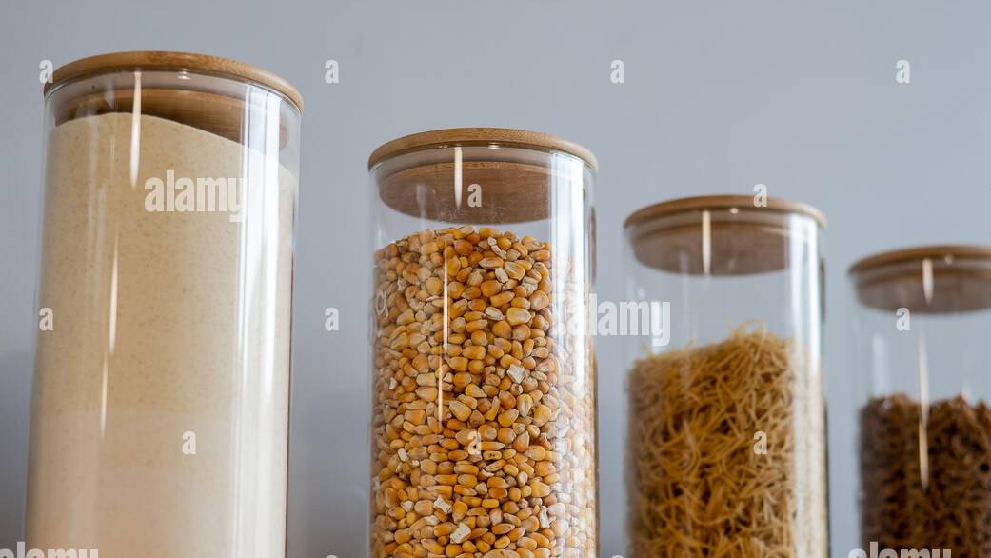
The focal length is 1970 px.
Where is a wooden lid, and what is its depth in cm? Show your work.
Position in the image: (174, 66)
Edges: (61, 66), (298, 92)
Span in the image = sqrt((298 - 61)**2 + (92 - 66)**2) = 238 px
Real span ~ 9.5 cm
Distance = focal length * real span / span in the image = 1970 * 9.5 / 238 = 78.6 cm
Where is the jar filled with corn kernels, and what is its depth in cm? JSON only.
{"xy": [484, 385], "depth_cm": 83.7}
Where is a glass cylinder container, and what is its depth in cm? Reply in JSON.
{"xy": [166, 335], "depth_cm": 75.0}
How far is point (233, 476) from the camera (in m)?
0.761
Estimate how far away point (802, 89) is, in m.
1.234
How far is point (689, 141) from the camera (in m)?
1.171
